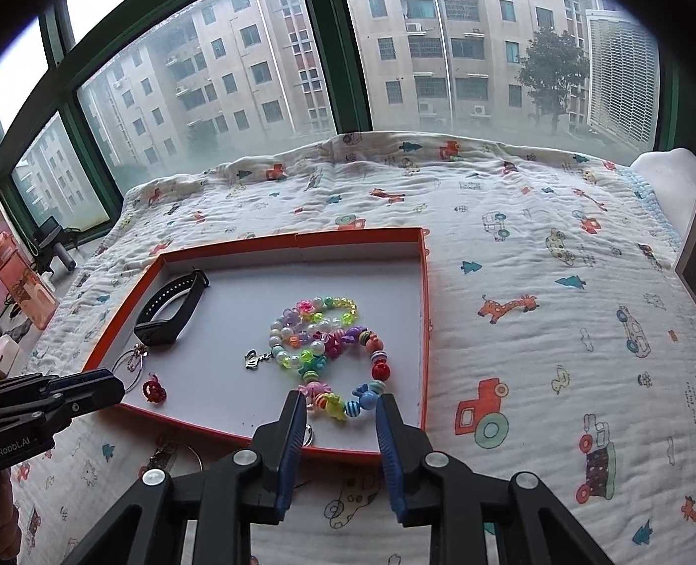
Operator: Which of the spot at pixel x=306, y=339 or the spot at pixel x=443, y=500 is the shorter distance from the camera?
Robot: the spot at pixel x=443, y=500
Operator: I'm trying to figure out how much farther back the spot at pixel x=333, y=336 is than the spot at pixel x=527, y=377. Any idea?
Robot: 4 cm
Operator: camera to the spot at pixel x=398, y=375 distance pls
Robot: 19 cm
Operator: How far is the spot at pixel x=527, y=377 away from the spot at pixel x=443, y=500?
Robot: 14 cm
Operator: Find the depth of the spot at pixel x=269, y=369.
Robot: 21 cm
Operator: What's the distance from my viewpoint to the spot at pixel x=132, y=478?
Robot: 15 cm
